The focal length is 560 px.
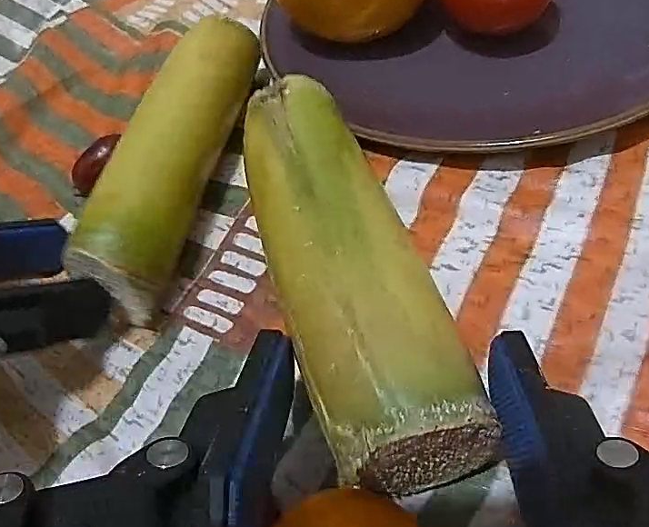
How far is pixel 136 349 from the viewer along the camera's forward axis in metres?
0.156

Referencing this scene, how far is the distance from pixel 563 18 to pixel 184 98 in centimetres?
14.4

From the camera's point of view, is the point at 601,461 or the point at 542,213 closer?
the point at 601,461

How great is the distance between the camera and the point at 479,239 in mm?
145

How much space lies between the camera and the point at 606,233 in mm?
136

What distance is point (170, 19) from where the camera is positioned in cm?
24.3

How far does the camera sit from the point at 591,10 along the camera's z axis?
0.184 metres

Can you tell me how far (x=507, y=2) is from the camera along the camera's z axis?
0.167 meters

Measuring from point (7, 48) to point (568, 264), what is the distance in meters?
0.352

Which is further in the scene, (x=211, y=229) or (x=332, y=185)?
(x=211, y=229)

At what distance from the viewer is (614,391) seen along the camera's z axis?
0.115m

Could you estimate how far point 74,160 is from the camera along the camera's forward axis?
21.7 cm

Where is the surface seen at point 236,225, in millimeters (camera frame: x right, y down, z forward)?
(-27, -11, 171)

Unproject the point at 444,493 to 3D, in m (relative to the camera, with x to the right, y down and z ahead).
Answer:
(0.026, 0.052, 0.118)

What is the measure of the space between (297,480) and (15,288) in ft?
0.294

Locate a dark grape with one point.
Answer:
[94, 164]

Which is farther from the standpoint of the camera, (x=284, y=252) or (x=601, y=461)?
(x=284, y=252)

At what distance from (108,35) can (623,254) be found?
26.6cm

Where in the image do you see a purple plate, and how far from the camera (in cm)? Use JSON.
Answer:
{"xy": [632, 37], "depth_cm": 16.6}
